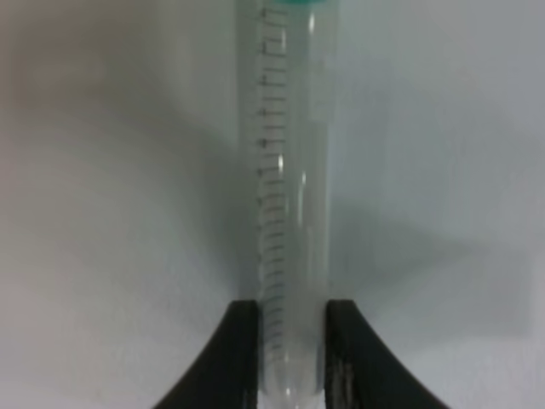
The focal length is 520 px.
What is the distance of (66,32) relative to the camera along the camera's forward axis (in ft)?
0.389

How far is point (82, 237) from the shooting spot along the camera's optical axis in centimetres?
12.4

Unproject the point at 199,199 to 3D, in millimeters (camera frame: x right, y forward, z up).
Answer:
(-18, 123, 1)

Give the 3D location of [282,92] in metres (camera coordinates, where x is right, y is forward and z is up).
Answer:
(0.002, 0.118, 0.026)

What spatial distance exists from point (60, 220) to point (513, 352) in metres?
0.113

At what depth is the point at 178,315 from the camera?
126 millimetres

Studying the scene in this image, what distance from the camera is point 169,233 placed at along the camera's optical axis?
0.124 metres

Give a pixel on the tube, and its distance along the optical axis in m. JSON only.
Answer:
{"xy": [294, 170], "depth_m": 0.121}

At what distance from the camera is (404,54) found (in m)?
0.119

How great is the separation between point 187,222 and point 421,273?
0.057m

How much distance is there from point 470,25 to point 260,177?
0.192ft

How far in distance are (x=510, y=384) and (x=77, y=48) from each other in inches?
5.09

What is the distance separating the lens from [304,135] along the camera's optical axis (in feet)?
0.393

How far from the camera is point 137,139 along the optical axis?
121 mm

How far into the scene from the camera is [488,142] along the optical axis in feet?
0.396
